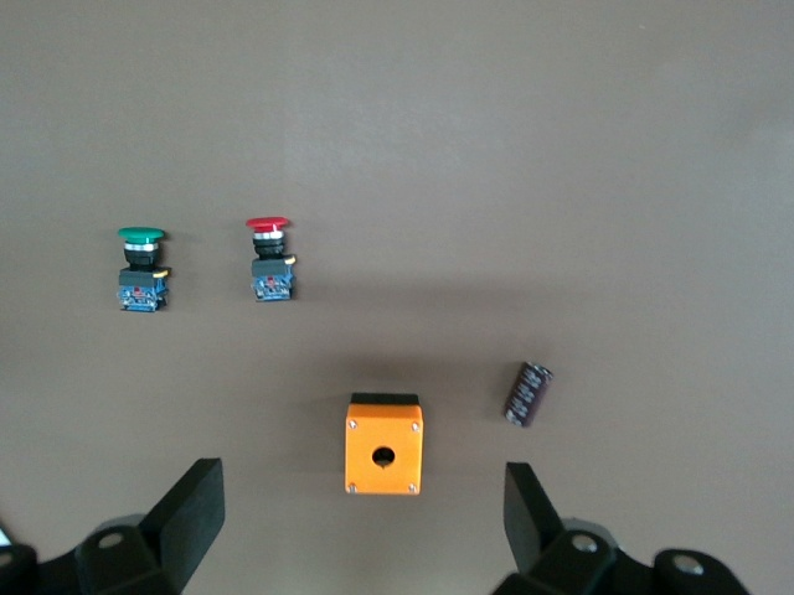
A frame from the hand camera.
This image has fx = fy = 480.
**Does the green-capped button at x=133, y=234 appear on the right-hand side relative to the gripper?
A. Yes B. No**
B

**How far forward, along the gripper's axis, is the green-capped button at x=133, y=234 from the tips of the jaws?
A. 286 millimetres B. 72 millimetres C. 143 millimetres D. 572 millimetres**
A

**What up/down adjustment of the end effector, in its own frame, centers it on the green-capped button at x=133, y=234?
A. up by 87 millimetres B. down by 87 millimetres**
A

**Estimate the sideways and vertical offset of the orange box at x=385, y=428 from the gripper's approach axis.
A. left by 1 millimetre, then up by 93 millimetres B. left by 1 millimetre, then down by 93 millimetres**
B

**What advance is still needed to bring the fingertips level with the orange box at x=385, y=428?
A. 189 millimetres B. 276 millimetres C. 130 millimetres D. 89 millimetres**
B

